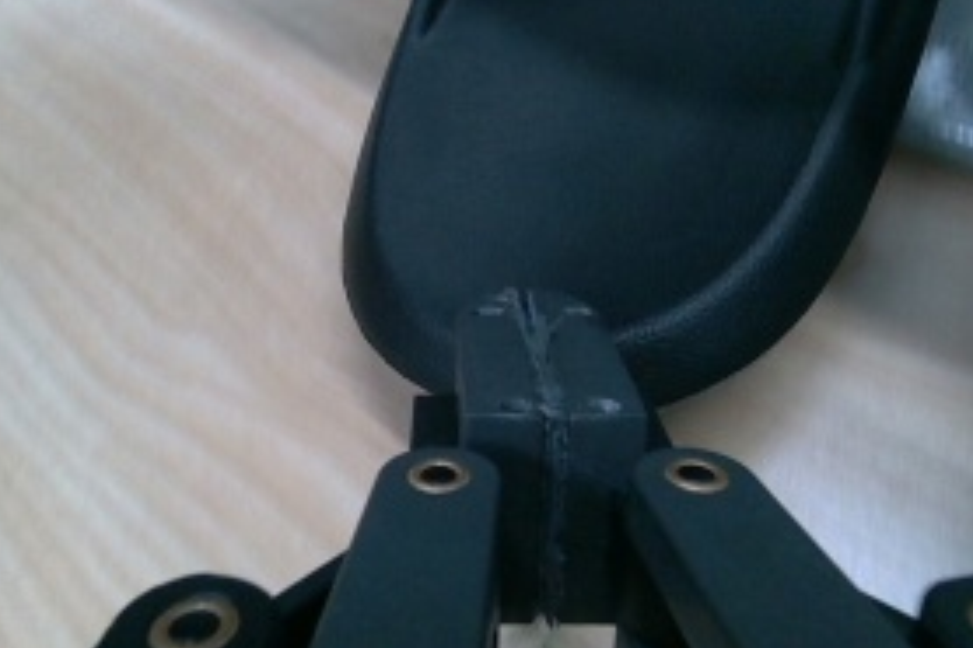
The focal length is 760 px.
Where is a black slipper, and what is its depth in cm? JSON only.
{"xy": [638, 106], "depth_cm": 13.4}
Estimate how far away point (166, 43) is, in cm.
24.4
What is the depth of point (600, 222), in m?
0.120
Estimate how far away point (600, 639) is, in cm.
10.8
